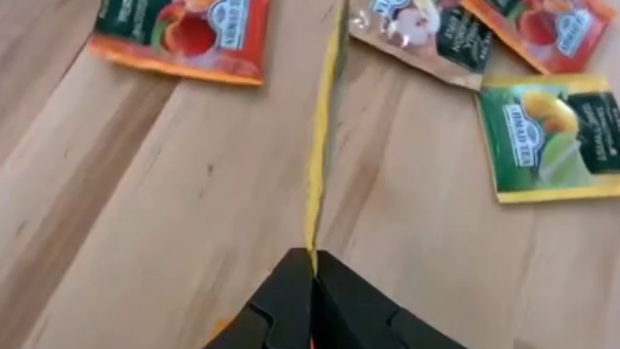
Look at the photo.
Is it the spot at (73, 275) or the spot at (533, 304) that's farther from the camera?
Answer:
spot at (533, 304)
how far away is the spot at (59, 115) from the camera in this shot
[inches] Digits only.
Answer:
7.1
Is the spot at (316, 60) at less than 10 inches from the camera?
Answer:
Yes.
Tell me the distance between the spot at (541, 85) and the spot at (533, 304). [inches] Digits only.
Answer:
4.3
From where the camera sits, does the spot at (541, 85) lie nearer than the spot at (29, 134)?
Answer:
No.
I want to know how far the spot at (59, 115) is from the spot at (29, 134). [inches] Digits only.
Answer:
0.6
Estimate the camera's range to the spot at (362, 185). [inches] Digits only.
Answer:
7.9
